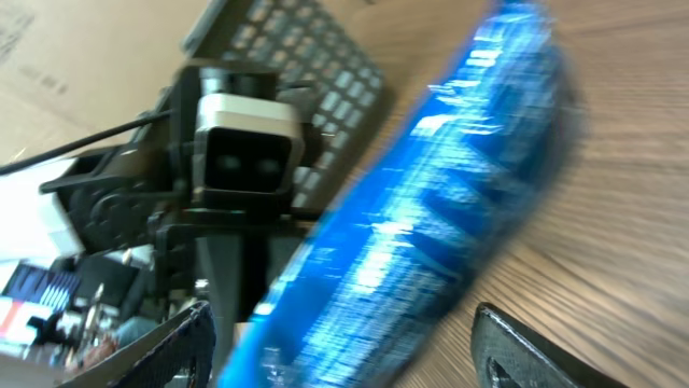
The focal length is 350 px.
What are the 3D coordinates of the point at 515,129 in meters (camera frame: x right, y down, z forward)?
(0.045, -0.016, 0.090)

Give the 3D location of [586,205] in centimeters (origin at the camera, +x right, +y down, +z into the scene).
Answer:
(18.2, 1.0, 25.7)

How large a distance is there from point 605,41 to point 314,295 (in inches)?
14.18

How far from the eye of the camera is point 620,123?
0.266 m

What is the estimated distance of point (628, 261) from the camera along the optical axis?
0.222 m

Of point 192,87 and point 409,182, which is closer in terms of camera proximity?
point 409,182

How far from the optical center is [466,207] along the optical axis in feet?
0.303

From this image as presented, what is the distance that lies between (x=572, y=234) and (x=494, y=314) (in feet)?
0.716

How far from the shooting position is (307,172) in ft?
1.650

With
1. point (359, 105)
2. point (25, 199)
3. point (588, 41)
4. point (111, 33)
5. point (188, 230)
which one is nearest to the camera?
point (188, 230)

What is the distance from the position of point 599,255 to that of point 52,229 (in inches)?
14.25

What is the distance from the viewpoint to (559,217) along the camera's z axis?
268 millimetres

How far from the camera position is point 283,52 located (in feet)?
1.399

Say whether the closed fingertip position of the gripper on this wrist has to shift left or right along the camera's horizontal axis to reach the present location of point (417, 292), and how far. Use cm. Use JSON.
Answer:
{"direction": "right", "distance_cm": 2.0}

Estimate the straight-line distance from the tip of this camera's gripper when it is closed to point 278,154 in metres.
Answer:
0.088

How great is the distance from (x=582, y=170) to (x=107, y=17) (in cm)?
90.7

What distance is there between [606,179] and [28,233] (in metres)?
0.397

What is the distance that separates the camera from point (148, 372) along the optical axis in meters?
0.063

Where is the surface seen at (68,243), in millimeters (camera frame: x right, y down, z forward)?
(-180, 33, 228)

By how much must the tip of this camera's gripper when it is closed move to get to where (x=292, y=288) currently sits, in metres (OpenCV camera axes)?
(-0.014, -0.007, 0.008)

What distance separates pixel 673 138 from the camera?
0.769 feet

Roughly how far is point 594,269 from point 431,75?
13.72 inches

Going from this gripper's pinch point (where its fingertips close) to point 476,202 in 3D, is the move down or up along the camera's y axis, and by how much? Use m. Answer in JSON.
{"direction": "up", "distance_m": 0.032}

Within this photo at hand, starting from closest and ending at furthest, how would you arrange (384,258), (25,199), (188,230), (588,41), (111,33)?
(384,258) < (188,230) < (25,199) < (588,41) < (111,33)

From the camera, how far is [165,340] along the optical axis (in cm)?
7.0

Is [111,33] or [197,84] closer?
[197,84]

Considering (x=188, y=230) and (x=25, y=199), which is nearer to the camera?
(x=188, y=230)
